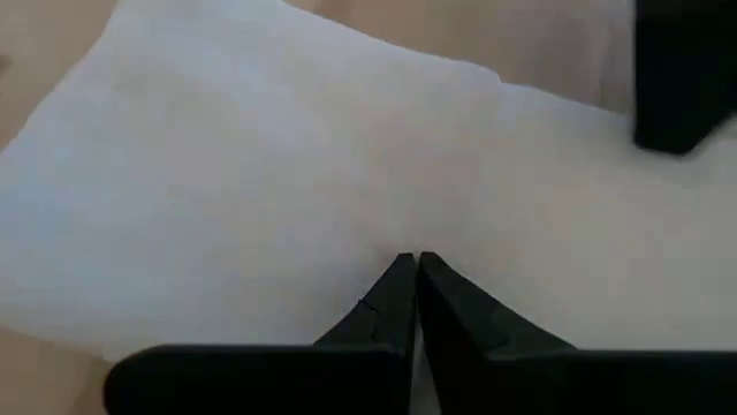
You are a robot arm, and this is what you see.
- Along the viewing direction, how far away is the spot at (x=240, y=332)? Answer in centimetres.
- Roughly 9.6 centimetres.
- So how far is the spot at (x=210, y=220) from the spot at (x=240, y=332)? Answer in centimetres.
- Roughly 3.1 centimetres.
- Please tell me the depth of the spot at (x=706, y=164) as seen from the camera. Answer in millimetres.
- Roughly 121 millimetres.
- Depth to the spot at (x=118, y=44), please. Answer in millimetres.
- Roughly 112 millimetres.
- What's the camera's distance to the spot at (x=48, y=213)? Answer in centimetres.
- Roughly 10.1 centimetres.
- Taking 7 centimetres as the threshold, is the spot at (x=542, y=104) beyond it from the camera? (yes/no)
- Yes.
